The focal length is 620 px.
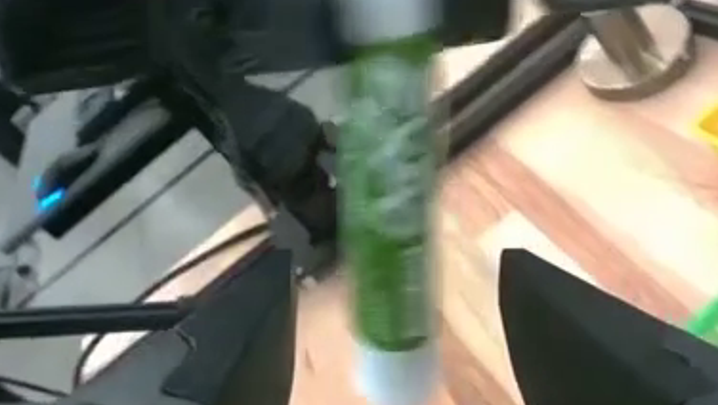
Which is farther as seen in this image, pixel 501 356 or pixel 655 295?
pixel 501 356

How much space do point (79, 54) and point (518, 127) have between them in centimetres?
48.4

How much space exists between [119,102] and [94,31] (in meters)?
0.922

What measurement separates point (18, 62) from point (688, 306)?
391 mm

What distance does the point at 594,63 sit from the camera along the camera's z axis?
0.551 metres

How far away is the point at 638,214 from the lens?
454 millimetres

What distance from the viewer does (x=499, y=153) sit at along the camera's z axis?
1.887ft

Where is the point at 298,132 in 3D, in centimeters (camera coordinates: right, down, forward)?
(-5.6, -6.4, 56.4)

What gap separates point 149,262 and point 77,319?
2.129 m

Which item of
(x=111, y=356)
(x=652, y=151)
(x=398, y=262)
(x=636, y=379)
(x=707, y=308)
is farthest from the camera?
(x=111, y=356)

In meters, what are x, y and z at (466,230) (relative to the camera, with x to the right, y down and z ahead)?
(0.091, 0.023, 0.536)

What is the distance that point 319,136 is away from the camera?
0.576 meters

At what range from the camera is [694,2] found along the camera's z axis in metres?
0.534

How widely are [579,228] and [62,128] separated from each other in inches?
37.55

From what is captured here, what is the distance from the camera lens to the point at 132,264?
8.681ft

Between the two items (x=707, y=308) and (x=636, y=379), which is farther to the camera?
(x=707, y=308)

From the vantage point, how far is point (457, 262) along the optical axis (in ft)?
1.700

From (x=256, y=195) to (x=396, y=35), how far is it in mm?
487

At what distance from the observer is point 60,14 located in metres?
0.149

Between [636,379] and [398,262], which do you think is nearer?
[636,379]

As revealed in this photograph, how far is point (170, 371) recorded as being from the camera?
0.065 m

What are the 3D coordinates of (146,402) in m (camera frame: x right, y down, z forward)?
(-0.020, 0.019, 0.059)

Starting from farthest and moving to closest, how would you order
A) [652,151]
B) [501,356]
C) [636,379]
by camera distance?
[652,151]
[501,356]
[636,379]
